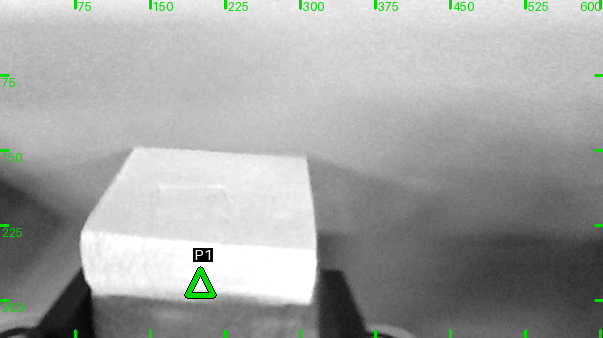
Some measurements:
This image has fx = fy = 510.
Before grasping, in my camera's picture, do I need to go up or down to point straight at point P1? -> up
